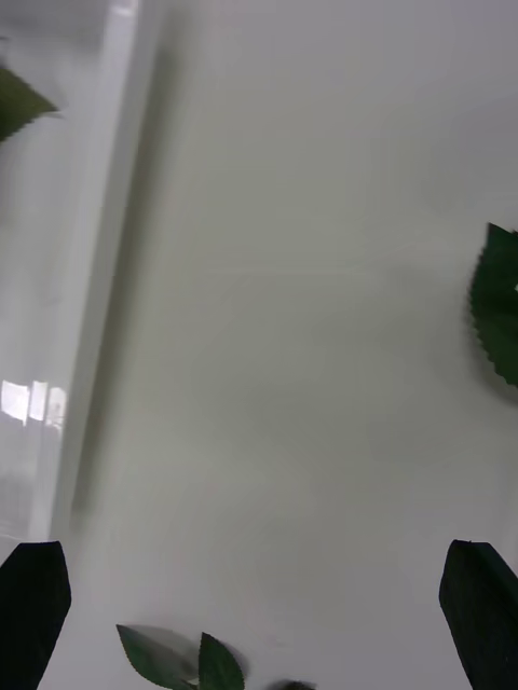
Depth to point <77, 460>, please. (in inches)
11 inches
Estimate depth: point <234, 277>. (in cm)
24 centimeters
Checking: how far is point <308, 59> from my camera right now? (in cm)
21 centimeters
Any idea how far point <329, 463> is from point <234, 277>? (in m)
0.13 meters
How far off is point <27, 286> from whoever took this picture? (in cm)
24 centimeters
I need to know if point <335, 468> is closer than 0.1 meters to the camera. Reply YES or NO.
NO
